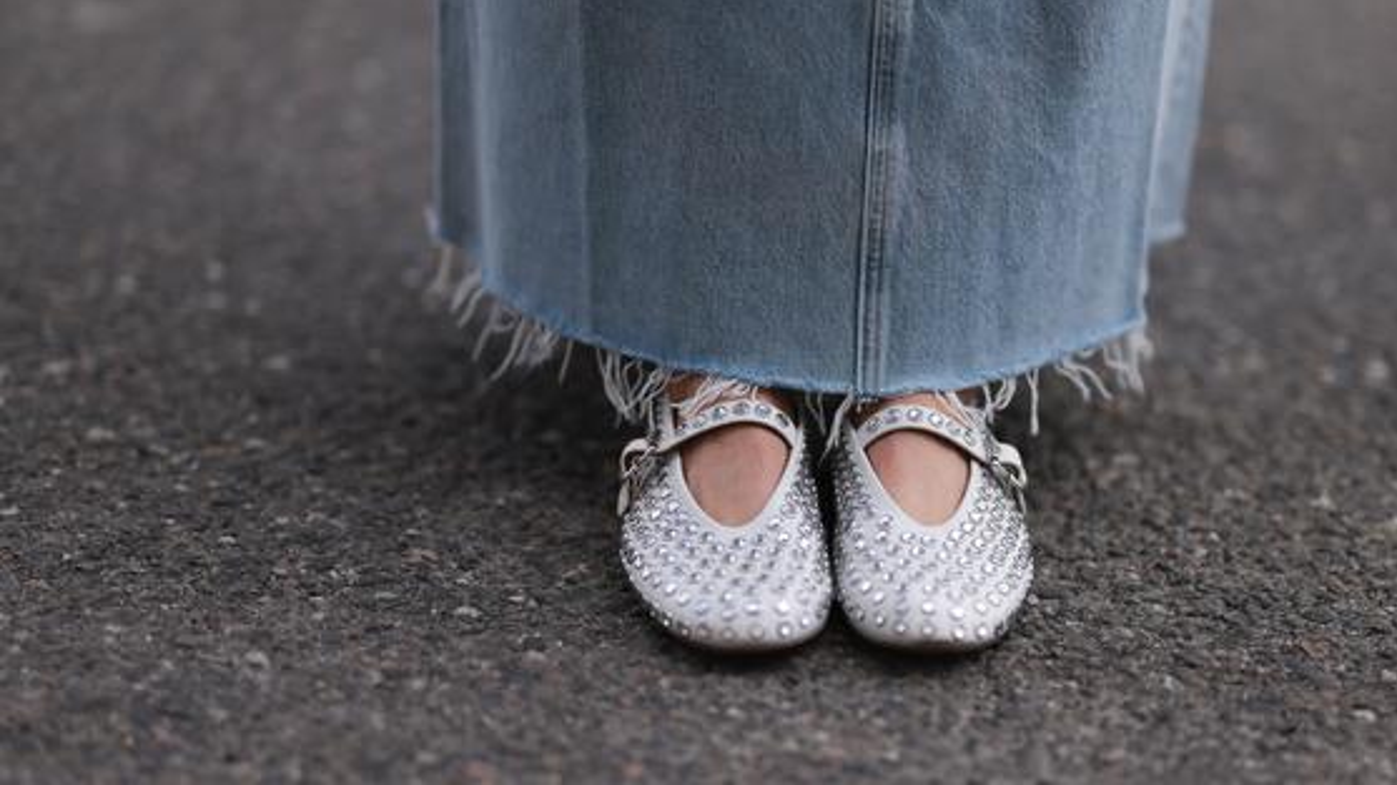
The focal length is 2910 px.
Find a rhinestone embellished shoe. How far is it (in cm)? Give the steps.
Pixel: (716, 555)
Edge pixels: (660, 405), (786, 645)
Size in the image = sqrt((786 - 660)^2 + (645 - 405)^2) = 271 px
True size: about 12.0 cm
Distance from the camera = focal length * true size / size in the image = 2910 * 12.0 / 271 = 128.9 cm
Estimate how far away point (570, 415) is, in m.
1.503
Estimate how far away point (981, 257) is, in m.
1.321
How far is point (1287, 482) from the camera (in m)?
1.467
